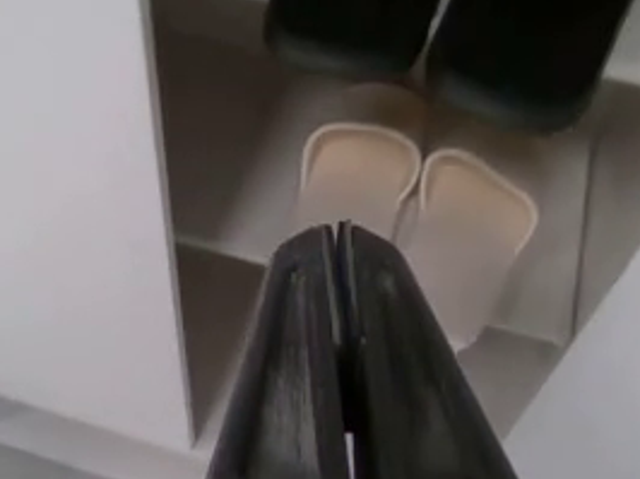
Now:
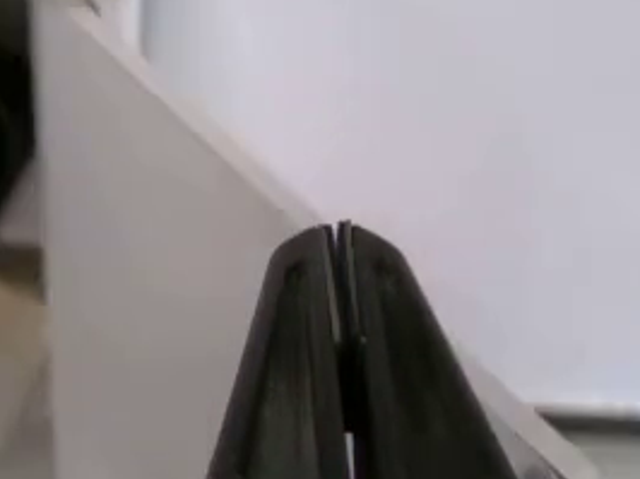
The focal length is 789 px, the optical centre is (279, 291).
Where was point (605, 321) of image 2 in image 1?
out of view
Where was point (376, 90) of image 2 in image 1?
out of view
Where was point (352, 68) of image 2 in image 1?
out of view
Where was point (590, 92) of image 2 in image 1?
out of view
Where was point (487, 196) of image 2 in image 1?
out of view
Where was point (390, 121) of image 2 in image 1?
out of view
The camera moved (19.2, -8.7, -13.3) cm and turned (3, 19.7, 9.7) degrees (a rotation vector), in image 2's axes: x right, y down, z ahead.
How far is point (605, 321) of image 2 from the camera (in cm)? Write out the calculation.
In image 1: out of view, so can't triangulate
Estimated depth: about 105.7 cm
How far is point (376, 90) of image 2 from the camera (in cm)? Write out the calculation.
In image 1: out of view, so can't triangulate
Estimated depth: about 77.4 cm
